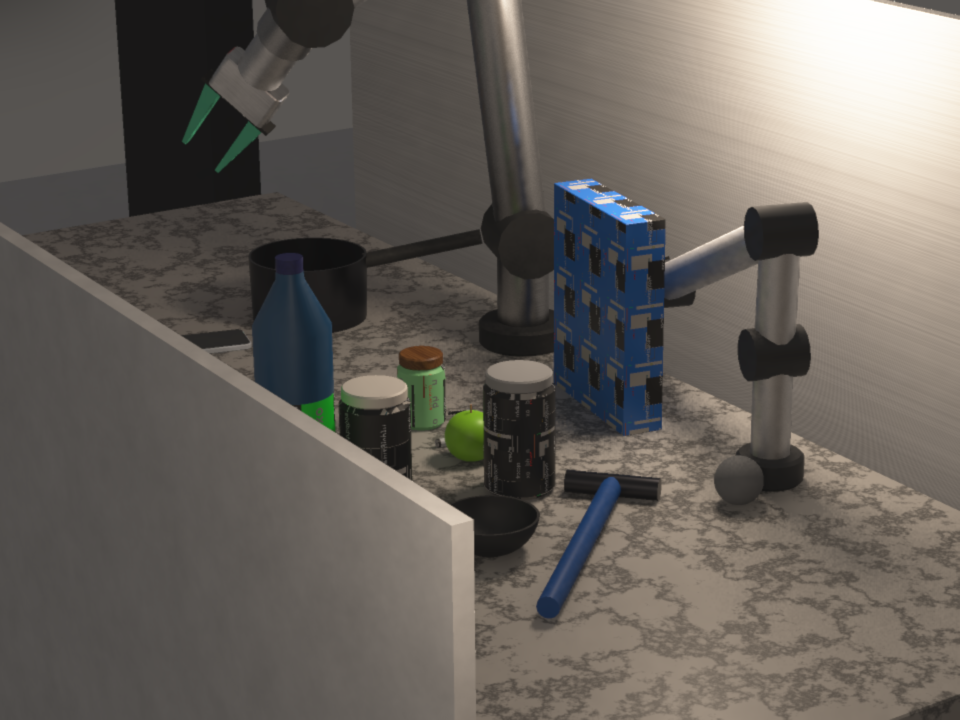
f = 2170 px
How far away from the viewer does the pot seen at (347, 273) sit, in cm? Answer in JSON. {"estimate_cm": 306}
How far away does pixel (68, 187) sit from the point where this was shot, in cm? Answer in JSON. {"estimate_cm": 707}
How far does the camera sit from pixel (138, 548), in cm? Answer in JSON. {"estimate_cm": 223}
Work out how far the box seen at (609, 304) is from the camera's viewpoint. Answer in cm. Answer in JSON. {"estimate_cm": 268}
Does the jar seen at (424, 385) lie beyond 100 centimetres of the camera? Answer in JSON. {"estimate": true}
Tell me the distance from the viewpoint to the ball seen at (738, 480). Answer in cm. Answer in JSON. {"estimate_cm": 246}
